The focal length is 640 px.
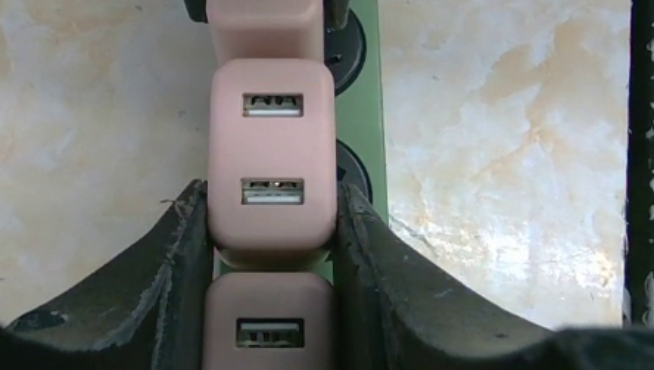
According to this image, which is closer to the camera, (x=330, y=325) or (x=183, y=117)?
(x=330, y=325)

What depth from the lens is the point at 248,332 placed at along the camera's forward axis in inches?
4.65

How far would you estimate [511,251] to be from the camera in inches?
8.51

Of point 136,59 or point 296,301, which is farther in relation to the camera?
point 136,59

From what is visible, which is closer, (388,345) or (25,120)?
(388,345)

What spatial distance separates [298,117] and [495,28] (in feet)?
0.472

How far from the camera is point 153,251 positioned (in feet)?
0.332

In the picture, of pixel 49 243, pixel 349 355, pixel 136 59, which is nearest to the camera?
pixel 349 355

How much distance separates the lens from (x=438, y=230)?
21.7 centimetres

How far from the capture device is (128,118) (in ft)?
0.737

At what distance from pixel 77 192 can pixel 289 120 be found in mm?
119

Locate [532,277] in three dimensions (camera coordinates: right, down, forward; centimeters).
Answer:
(6.5, 2.9, 21.4)

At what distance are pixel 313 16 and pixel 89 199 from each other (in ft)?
0.395

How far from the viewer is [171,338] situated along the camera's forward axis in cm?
7.2

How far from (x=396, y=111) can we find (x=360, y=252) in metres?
0.134

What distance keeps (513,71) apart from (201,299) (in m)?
0.177

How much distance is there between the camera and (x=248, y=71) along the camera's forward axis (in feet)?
0.424

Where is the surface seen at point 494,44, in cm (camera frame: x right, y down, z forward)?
(6.3, -5.3, 24.2)

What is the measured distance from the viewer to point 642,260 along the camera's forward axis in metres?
0.217

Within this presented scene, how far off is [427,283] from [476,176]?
5.45 inches

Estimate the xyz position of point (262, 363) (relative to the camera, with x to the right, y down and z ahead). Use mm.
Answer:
(-12, 31, 115)

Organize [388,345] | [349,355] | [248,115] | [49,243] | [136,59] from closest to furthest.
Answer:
[388,345] → [349,355] → [248,115] → [49,243] → [136,59]

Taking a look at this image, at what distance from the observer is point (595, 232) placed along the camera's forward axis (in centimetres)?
22.0
